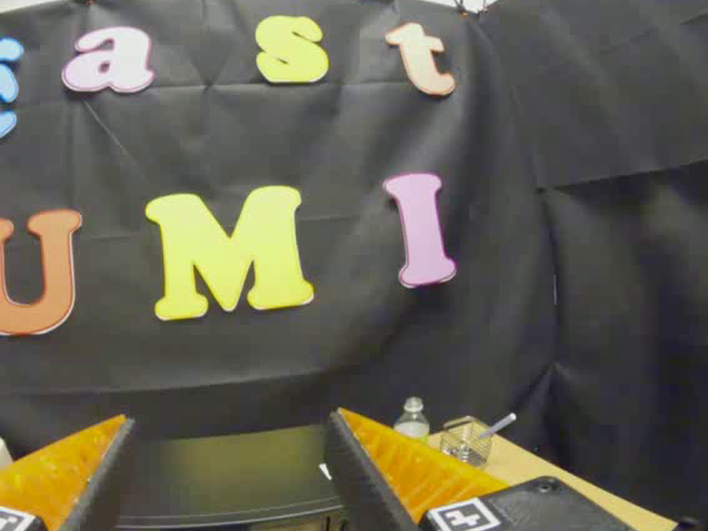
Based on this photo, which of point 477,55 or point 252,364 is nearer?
point 252,364

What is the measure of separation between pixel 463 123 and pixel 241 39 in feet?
2.114

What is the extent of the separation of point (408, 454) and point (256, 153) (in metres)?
0.872

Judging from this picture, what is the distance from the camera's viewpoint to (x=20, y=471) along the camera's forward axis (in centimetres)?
7.0

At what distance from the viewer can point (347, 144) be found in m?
0.957

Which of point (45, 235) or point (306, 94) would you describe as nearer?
point (45, 235)

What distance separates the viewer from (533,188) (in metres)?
1.137

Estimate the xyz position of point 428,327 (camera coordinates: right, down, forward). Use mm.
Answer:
(187, 168, 972)

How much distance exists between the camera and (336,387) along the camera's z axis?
34.22 inches

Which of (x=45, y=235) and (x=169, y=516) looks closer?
(x=169, y=516)

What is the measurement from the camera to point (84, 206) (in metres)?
0.704

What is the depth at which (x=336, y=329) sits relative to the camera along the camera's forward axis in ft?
2.863

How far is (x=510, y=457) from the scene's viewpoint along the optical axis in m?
0.693

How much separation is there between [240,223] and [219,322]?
24.7cm

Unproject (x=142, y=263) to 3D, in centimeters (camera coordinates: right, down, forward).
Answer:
(-42.1, -0.7, 74.4)

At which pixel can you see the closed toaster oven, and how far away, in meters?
(222,517), 0.322 meters

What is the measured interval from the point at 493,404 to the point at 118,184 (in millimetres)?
1135

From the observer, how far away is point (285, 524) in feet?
1.077
